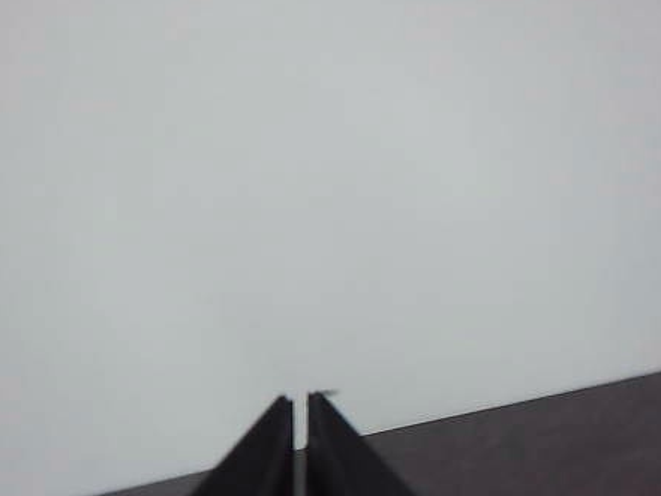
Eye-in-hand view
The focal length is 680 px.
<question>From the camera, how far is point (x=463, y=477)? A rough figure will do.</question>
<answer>Approximately 63 centimeters.</answer>
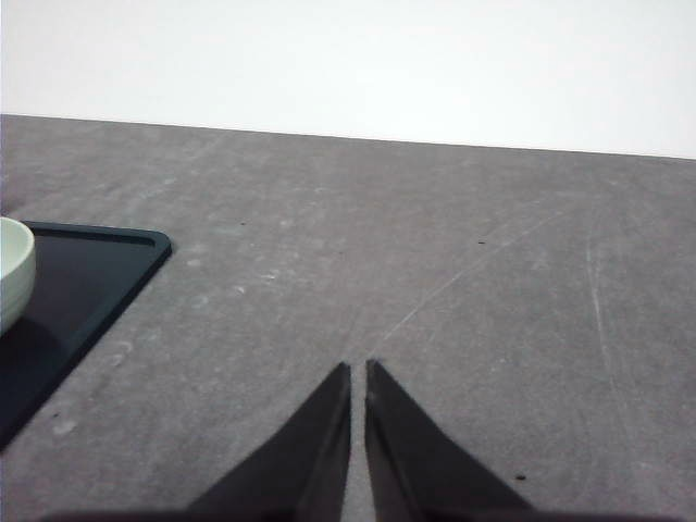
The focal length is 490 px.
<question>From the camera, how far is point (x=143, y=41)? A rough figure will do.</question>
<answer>Approximately 67 centimeters.</answer>
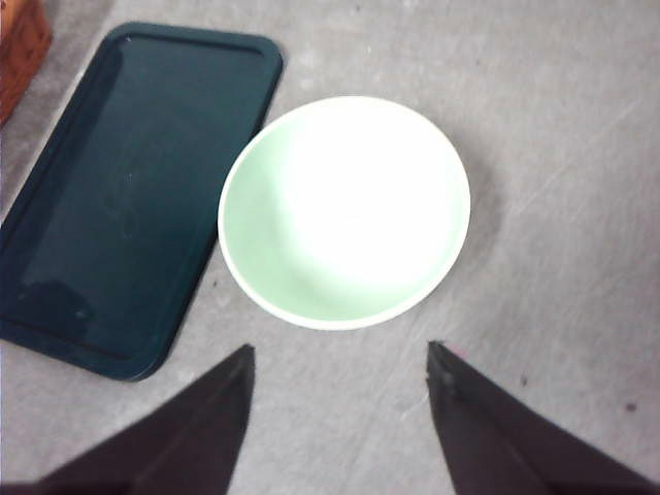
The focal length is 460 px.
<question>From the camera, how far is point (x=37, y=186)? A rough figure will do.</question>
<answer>Approximately 35 centimeters.</answer>
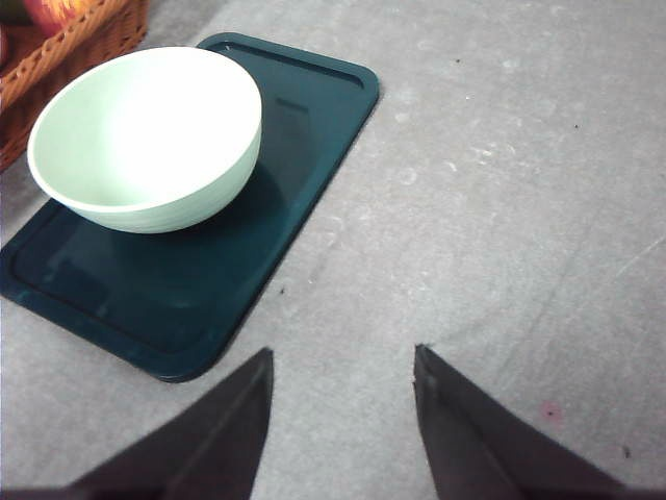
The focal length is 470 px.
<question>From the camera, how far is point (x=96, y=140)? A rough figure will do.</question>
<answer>Approximately 31 centimeters.</answer>
